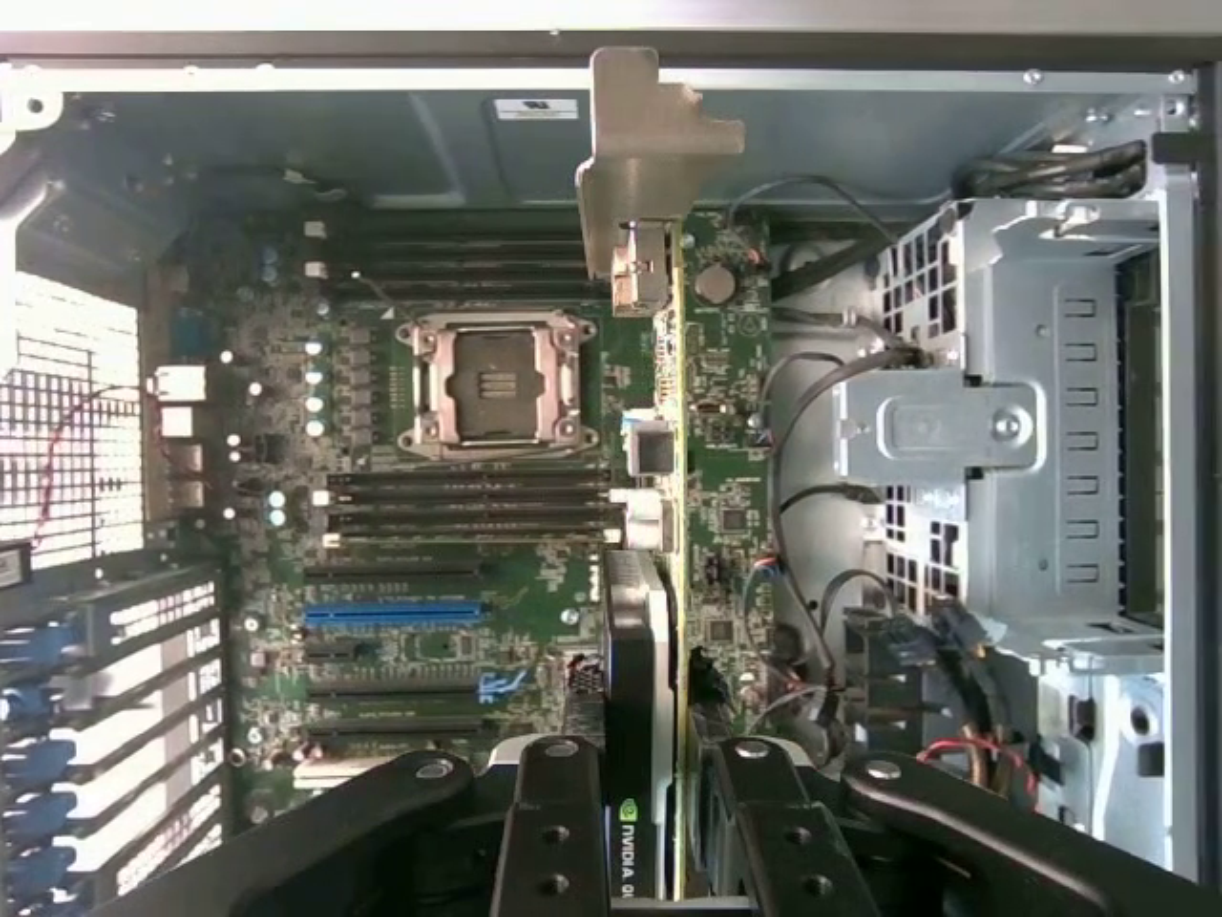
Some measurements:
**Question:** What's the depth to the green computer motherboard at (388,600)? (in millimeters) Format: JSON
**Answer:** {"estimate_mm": 388}

